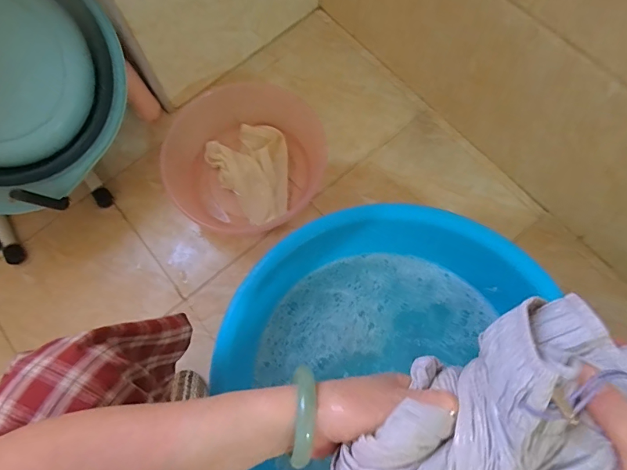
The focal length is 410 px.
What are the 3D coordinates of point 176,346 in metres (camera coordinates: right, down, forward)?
(-0.157, 0.127, 0.461)

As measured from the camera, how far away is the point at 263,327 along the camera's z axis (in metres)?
0.658

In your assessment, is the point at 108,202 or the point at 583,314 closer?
the point at 583,314

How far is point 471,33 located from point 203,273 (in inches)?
23.78

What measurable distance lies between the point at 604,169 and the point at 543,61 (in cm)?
18.4

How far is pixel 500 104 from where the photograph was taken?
715 millimetres

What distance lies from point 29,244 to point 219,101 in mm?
463

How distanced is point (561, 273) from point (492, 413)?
1.969 ft

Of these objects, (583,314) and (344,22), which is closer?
(583,314)

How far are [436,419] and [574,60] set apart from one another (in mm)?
525

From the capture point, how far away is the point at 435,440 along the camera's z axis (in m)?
0.264

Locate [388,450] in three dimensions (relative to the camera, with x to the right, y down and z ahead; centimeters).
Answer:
(4.5, 13.0, 25.4)

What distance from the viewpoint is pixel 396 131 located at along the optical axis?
0.840 m

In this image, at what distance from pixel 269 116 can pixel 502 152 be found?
44.6 cm

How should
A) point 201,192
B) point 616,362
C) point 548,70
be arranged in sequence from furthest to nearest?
point 201,192 → point 548,70 → point 616,362

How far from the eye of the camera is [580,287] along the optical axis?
76.0 centimetres

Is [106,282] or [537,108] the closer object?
[537,108]

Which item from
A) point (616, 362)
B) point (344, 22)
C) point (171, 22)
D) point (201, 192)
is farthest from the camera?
point (344, 22)

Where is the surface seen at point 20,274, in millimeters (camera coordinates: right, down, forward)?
(-558, 74, 750)

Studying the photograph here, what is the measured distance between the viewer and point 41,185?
0.634 m

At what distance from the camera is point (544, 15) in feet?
1.837

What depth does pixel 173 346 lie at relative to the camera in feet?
1.505

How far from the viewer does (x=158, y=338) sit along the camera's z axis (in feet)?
1.376
